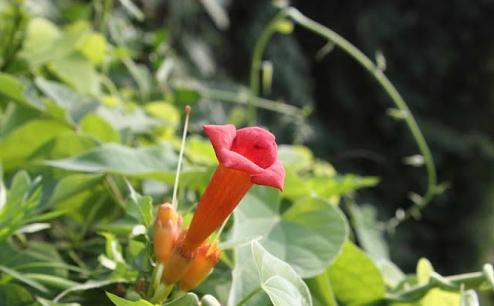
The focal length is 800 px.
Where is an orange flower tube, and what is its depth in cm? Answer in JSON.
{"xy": [233, 175], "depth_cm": 35.9}
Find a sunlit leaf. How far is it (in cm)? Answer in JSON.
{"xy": [124, 161], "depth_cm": 44.1}
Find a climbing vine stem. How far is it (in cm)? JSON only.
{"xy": [374, 73], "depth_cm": 53.3}
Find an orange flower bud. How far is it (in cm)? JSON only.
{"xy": [166, 231], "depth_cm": 36.1}
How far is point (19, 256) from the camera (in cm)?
42.6
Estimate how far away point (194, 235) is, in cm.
36.2
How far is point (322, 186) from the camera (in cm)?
55.6
